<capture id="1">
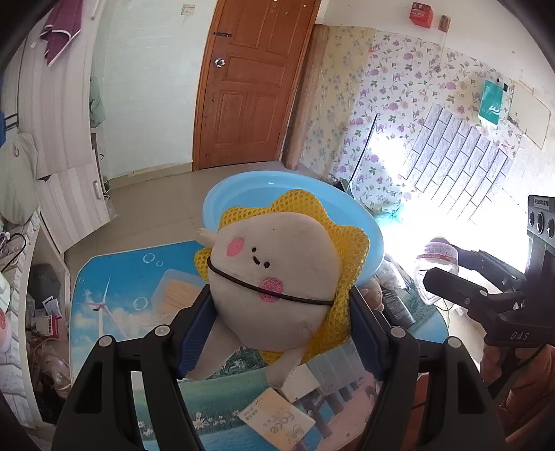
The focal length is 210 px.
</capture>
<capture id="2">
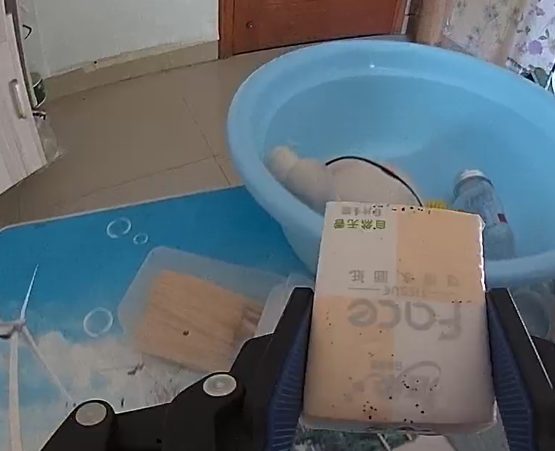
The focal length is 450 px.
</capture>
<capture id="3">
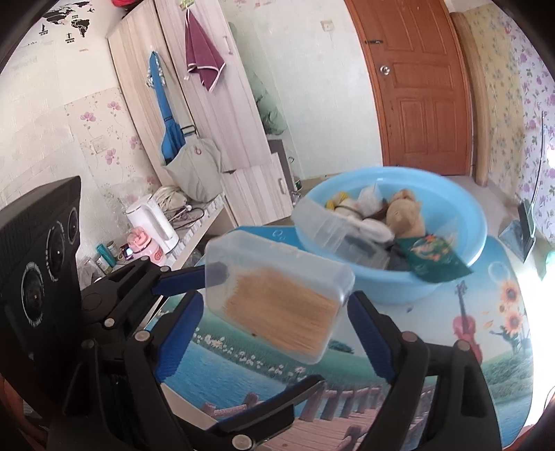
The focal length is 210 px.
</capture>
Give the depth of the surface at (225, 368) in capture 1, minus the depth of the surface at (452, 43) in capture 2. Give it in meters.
-1.550 m
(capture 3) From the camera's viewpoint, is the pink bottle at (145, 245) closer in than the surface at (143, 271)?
no
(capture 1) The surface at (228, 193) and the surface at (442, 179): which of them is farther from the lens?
the surface at (442, 179)
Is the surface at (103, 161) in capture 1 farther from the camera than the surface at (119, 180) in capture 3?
yes
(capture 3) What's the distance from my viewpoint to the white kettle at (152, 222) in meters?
approximately 0.646 m
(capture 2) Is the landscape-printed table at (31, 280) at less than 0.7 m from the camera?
yes
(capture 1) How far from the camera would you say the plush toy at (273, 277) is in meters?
approximately 0.091 m
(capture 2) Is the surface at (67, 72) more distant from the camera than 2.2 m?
no
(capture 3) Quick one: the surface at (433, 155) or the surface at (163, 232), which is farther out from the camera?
the surface at (433, 155)
